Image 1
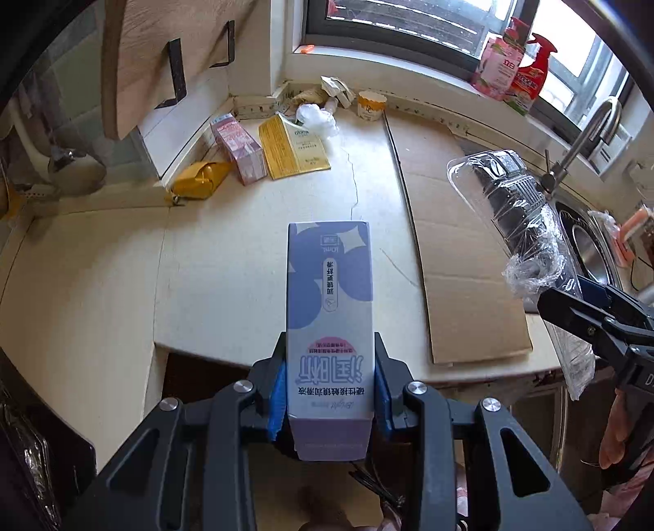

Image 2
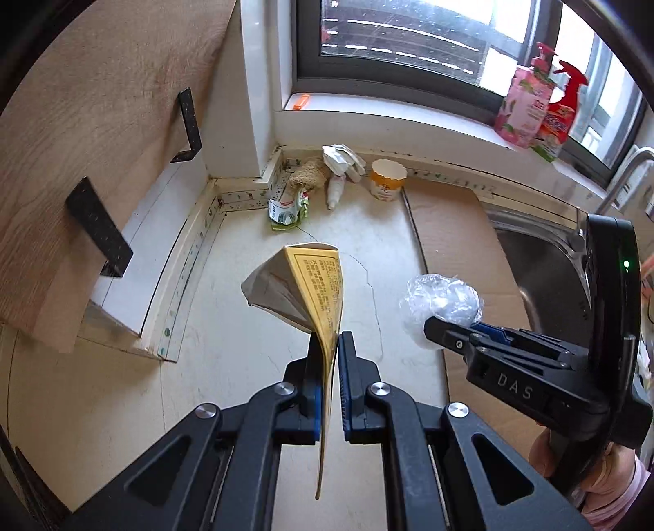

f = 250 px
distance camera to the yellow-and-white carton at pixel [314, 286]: 10 cm
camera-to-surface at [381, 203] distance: 38 cm
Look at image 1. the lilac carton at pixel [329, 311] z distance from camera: 10 cm
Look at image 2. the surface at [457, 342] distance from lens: 13 cm
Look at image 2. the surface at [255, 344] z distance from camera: 26 cm
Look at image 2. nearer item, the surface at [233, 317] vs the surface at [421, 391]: The surface at [421, 391]
